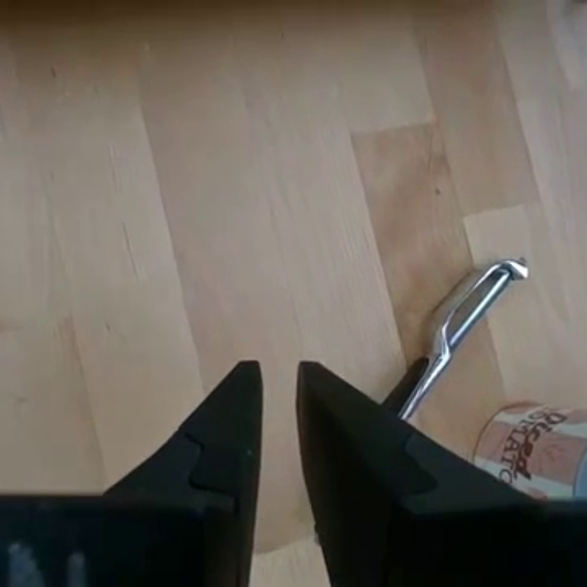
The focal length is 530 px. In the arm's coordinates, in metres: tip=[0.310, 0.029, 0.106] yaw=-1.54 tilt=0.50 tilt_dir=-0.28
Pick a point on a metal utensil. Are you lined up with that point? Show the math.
Metal utensil: pixel (462, 318)
Where the gripper would land: (209, 370)
Offset right in the image ≈ 0.118 m
Offset up in the image ≈ 0.023 m
Image right, in the arm's axes = (cos(yaw), sin(yaw)) = (cos(-1.54), sin(-1.54)) = (0.031, -1.000)
Image up, in the arm's axes = (-sin(yaw), cos(yaw)) = (1.000, 0.031)
Move = offset right · image right + offset up · image up = 0.118 · (0.031, -1.000) + 0.023 · (1.000, 0.031) = (0.027, -0.117) m
Target = tip + move = (0.310, 0.029) + (0.027, -0.117) = (0.337, -0.088) m
Length of the move = √(0.027² + (-0.117)²) = 0.120 m
Lined up (within 0.02 m)? 0.120 ≥ 0.02, so no
